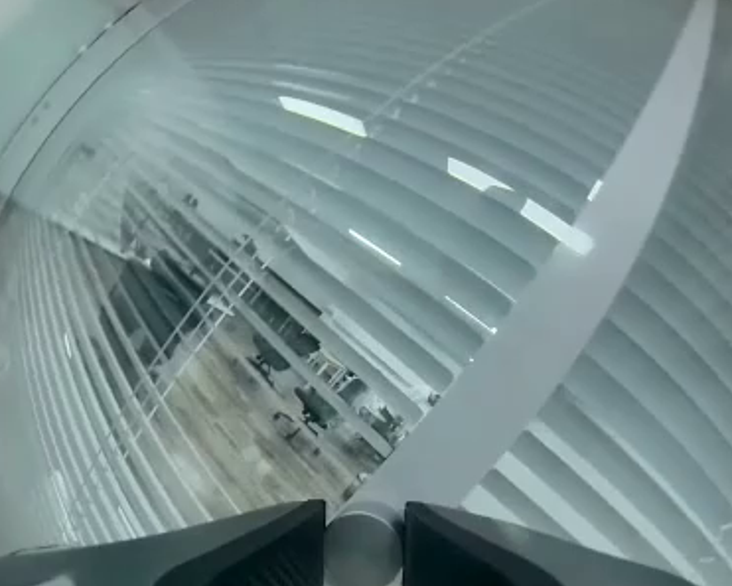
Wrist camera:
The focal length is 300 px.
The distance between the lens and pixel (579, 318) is 3.5 inches.
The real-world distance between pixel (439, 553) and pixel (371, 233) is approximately 5.5 inches.
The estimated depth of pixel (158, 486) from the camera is 5.3 inches.
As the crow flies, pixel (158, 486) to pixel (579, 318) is 9.1 inches.
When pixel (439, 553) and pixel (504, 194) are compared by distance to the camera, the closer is pixel (439, 553).
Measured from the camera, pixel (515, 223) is 5.2 inches away.
